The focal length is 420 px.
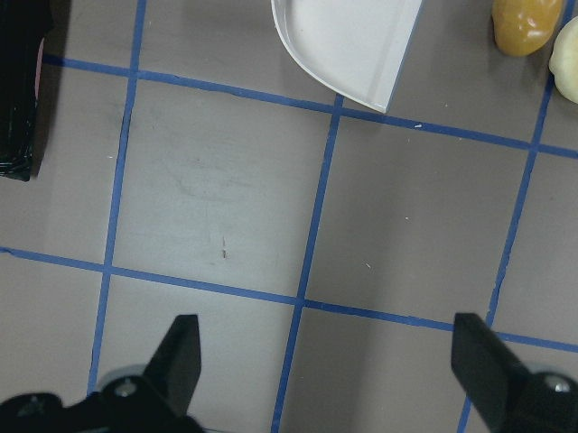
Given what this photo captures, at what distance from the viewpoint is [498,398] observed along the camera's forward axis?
11.1 centimetres

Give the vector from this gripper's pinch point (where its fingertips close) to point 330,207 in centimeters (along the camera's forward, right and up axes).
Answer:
(35.0, 3.0, 4.9)

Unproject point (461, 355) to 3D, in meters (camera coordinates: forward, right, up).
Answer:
(0.136, 0.053, -0.046)

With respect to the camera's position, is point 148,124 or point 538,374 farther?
point 148,124

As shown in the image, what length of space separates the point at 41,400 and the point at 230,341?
1.493ft

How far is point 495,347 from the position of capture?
0.380 feet

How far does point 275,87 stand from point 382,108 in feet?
0.414

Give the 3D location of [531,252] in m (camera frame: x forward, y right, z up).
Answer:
(0.520, 0.290, -0.045)

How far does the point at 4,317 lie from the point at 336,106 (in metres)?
0.483

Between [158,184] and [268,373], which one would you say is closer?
[158,184]

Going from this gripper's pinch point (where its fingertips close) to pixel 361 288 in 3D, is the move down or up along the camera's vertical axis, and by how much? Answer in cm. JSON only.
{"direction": "down", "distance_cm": 5.2}

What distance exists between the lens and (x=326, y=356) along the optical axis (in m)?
0.534

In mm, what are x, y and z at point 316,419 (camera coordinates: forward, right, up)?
(545, 26, -264)

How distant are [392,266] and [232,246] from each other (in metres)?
0.197

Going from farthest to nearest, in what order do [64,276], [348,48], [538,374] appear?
1. [64,276]
2. [348,48]
3. [538,374]

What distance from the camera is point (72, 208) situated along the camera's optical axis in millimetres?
505

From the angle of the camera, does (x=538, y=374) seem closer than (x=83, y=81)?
Yes

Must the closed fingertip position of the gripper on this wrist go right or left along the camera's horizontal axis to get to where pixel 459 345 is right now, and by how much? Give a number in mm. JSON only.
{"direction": "right", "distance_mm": 42}

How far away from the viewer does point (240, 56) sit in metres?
0.485

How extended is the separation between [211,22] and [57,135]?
0.733 ft

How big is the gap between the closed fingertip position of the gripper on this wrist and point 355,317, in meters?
0.384

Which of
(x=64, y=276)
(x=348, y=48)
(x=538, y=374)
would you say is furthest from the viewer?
(x=64, y=276)

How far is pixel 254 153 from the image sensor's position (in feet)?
1.637

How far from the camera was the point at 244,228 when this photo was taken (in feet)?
1.676

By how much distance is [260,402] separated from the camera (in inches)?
21.30

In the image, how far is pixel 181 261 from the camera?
1.690 ft

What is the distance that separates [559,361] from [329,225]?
34.7cm
